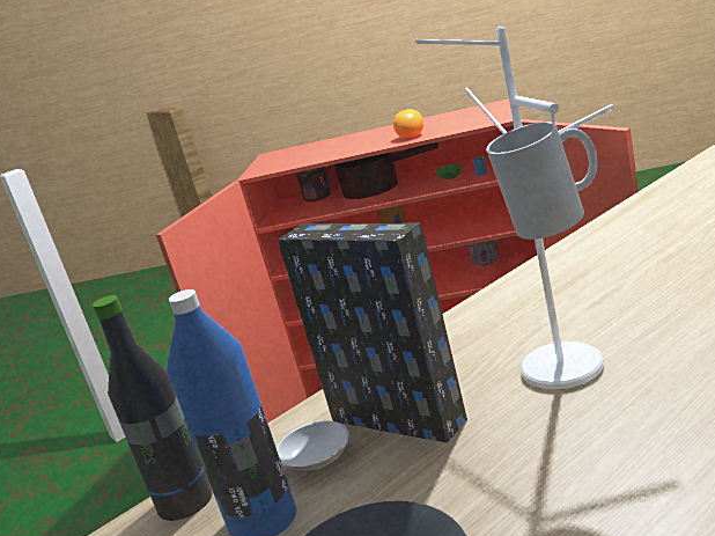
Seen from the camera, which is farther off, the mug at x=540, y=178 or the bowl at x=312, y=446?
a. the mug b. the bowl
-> b
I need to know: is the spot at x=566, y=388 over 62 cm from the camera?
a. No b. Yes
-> b
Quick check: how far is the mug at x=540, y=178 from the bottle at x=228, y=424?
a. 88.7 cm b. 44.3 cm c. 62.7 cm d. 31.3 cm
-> b
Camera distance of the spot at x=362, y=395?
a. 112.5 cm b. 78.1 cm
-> a
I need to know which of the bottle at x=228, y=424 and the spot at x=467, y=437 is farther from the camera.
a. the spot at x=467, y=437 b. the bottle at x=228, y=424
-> a
